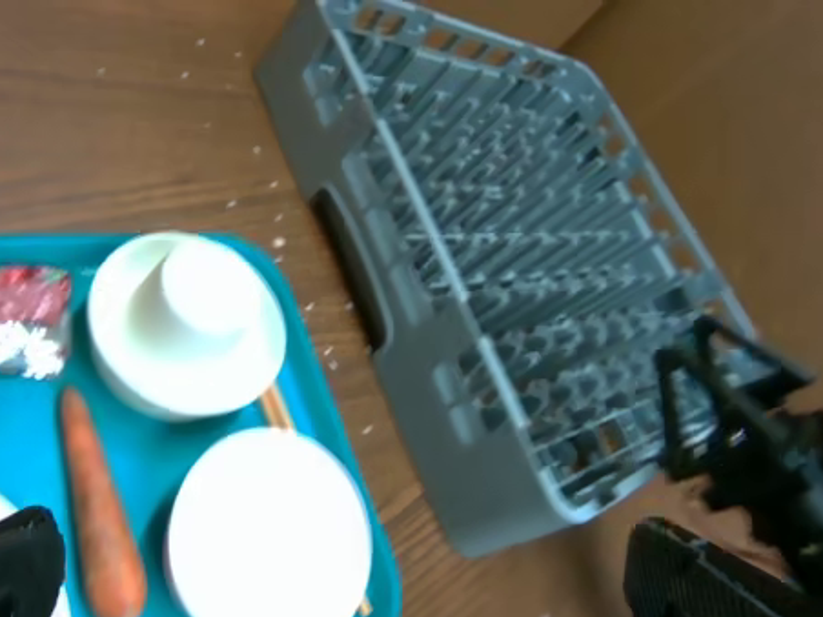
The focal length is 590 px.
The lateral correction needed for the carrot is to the left.
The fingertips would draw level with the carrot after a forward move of 5.4 inches.
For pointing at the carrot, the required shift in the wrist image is down.
